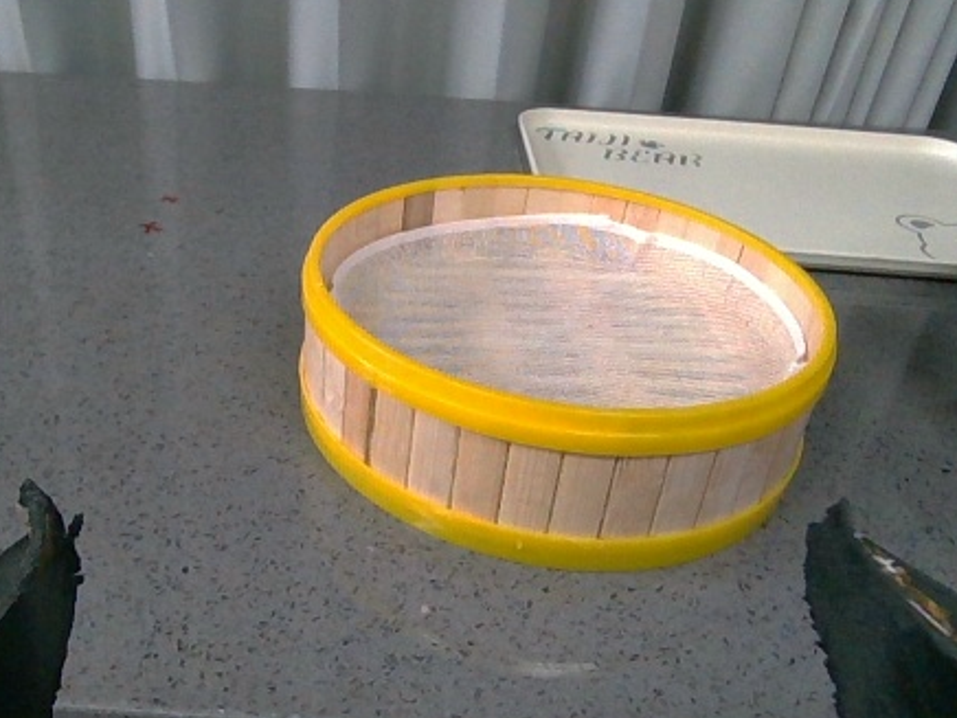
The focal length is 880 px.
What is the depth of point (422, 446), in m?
0.312
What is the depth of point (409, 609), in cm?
29.8
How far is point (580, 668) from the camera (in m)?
0.280
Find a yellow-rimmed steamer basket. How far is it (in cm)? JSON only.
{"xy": [558, 481], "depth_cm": 29.8}
